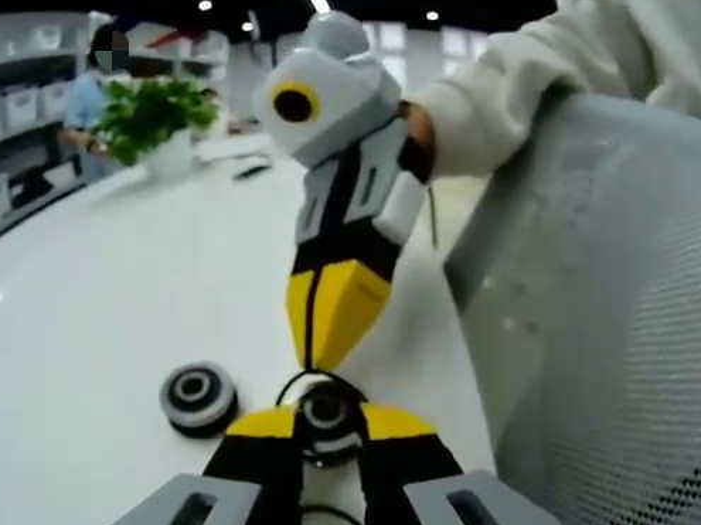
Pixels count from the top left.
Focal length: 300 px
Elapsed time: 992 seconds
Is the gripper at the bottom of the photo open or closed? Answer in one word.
Open

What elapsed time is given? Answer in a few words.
992 seconds

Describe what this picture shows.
Two grippers with yellow tips work around a small round black and silver part on a white table, with another round part beside it and a green plant and a person in the background.

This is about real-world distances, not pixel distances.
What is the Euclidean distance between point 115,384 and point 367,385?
0.165 m

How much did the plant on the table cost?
Can't tell from the photo.

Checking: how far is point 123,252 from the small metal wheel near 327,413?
0.345 m

